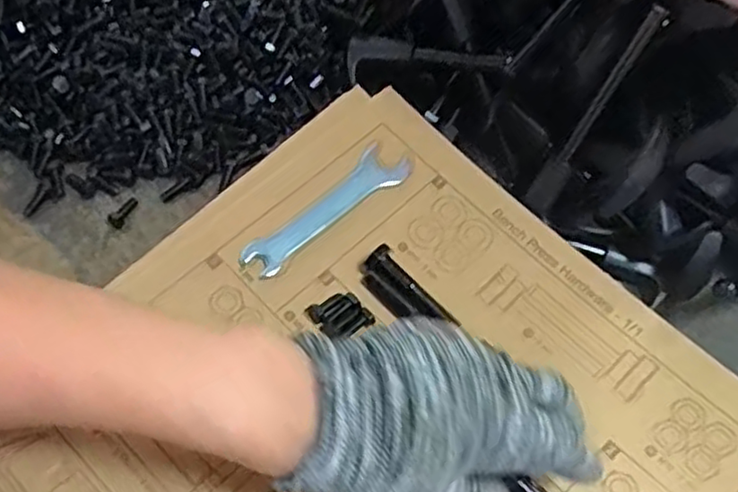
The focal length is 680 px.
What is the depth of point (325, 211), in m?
0.373
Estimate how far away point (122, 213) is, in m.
0.396
